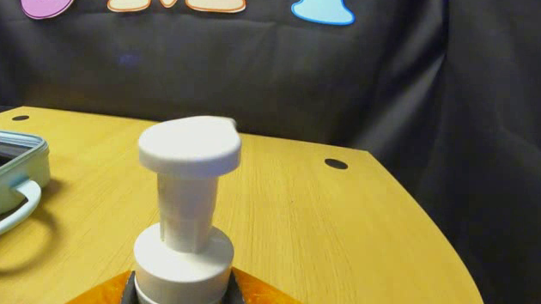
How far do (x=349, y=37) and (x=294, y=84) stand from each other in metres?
0.221

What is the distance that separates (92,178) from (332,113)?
0.614 m

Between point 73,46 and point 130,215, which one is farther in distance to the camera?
point 73,46

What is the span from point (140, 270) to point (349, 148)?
0.752 meters

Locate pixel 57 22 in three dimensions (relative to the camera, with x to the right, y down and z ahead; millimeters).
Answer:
(-587, -456, 535)

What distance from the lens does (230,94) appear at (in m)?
0.696

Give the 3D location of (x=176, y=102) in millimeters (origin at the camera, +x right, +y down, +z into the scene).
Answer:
(-246, -152, 688)

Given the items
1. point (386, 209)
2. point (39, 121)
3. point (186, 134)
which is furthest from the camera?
point (39, 121)

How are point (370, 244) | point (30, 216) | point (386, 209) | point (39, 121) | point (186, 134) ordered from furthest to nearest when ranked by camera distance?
point (39, 121), point (386, 209), point (370, 244), point (30, 216), point (186, 134)

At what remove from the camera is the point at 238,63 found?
0.668m

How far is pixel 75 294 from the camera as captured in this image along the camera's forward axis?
168mm

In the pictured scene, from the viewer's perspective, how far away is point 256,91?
69.9 centimetres

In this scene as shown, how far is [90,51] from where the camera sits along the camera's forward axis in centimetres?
59.3

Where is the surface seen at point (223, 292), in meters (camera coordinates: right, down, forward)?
(-0.017, 0.075, 0.113)

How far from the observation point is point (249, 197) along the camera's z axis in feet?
1.387

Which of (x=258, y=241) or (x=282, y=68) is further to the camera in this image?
(x=282, y=68)

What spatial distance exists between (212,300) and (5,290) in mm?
220

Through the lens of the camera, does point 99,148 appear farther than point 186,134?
Yes

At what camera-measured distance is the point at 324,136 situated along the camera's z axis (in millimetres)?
762

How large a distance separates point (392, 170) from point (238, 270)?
0.805 metres

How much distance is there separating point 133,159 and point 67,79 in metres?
0.450

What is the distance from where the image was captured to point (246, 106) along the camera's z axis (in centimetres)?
71.1

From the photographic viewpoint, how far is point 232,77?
0.680 metres
